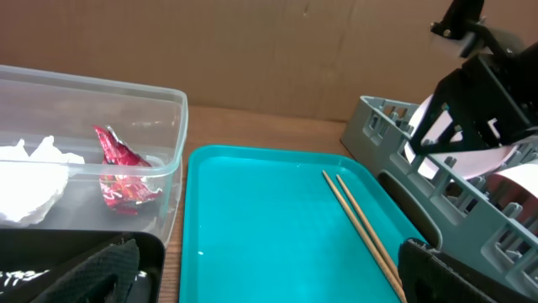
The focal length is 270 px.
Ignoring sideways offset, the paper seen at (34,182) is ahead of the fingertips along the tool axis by 106 mm.
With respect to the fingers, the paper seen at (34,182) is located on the left.
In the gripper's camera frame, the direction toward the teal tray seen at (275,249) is down.
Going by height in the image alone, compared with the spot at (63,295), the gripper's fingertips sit higher.
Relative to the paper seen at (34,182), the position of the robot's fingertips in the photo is lower.
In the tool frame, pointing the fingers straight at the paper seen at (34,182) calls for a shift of 181 mm to the left and 40 mm down.
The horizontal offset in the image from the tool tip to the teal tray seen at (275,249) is 7 mm to the right.
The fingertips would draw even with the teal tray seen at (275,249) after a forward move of 157 mm.
